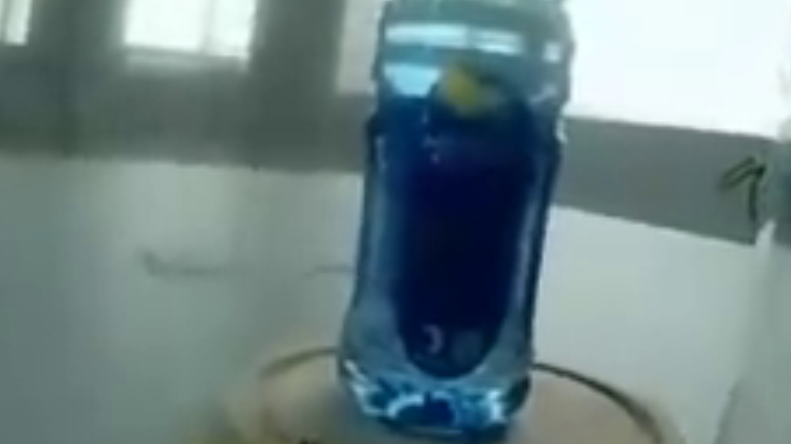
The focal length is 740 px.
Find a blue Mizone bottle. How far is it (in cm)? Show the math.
Location: (477, 47)
Edge pixels: (371, 120), (558, 143)
Span in the image = sqrt((558 - 371)^2 + (143 - 120)^2) = 188 px
Real span: about 6.2 cm
Distance from the camera = focal length * real span / span in the image = 740 * 6.2 / 188 = 24.4 cm
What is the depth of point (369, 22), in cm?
234.3
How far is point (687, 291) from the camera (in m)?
0.63
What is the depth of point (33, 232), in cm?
52.7
